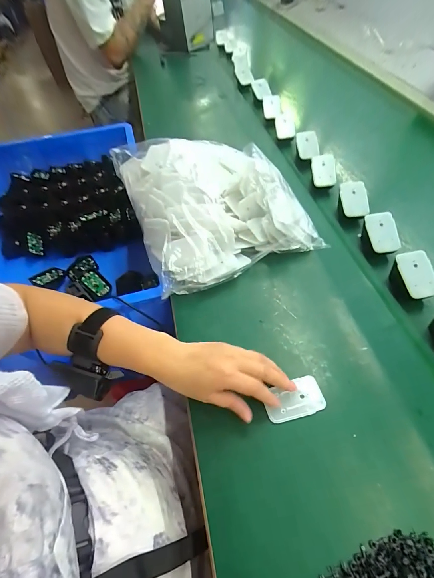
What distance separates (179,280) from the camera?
1.408 feet

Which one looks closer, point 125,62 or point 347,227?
point 347,227

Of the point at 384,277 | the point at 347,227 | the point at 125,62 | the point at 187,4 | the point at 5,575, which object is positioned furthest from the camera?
the point at 125,62

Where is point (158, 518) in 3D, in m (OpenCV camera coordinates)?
(-0.065, 0.259, 0.280)

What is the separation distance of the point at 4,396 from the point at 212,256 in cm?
31.2

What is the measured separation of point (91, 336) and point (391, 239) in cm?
45.0

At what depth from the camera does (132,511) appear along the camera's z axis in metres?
0.27

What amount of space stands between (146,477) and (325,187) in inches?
22.33

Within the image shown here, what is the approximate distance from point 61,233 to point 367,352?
68.6 cm

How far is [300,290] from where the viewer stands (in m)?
0.43

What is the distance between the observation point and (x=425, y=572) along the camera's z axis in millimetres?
205

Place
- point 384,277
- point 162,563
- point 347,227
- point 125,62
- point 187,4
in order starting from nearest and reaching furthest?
point 162,563 → point 384,277 → point 347,227 → point 187,4 → point 125,62

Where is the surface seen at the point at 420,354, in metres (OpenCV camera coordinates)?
(0.263, 0.088, 0.348)

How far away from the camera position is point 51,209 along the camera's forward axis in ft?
2.30

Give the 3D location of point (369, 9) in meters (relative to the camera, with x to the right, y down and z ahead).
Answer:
(0.473, -0.834, 1.010)

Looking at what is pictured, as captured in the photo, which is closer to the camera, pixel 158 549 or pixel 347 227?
pixel 158 549

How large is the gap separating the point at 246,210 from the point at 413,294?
0.912 feet

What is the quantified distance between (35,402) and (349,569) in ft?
1.04

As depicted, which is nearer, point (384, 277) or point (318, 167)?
point (384, 277)

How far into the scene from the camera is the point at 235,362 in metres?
0.30

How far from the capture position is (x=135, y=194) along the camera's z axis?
540 millimetres

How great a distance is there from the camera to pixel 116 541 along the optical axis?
0.24m

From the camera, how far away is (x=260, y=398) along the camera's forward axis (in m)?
0.29
